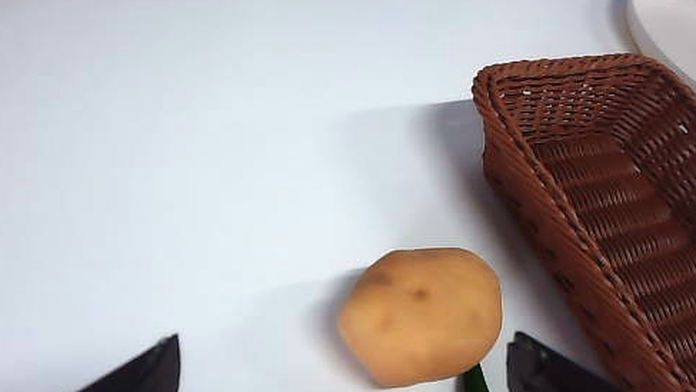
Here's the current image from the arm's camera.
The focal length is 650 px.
Operator: Determine if the end effector, advanced 90 millimetres along its pointing direction, would still be short of the potato @ <420, 315>. Return a boolean.
Robot: true
Operator: My fingers vs the potato @ <420, 315>: how far apart, left to right? In millimetres, please. A rough figure will do. Tell me briefly.
Robot: Roughly 34 millimetres right.
